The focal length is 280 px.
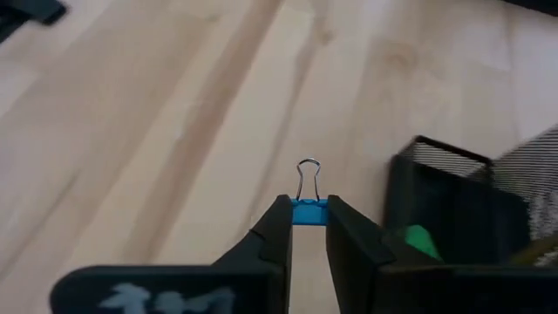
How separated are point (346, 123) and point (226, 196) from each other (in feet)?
0.36

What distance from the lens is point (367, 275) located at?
0.06 meters

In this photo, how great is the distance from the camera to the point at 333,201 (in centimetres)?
9.9

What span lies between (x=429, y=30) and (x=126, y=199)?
314 millimetres

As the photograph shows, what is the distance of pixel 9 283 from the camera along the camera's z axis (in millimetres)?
151

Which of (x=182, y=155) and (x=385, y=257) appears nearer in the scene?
(x=385, y=257)

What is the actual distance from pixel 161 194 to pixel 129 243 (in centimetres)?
3.4

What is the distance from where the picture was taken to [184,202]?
0.18 metres

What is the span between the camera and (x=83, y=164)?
184 millimetres

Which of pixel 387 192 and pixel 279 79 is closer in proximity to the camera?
pixel 387 192

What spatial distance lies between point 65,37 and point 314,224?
10.10 inches

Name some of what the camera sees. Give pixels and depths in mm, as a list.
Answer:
- blue clip [309, 205]: 100 mm
- organizer [453, 209]: 201 mm

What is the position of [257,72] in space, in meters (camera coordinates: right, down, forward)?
(-0.019, -0.071, 0.235)

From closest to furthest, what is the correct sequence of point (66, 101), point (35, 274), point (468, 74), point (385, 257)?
point (385, 257) → point (35, 274) → point (66, 101) → point (468, 74)

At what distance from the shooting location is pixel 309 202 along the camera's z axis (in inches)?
3.97

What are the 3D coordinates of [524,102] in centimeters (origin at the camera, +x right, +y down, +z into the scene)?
(22.6, -5.1, 25.8)

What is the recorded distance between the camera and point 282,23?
0.26 meters

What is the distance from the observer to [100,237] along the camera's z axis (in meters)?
0.17
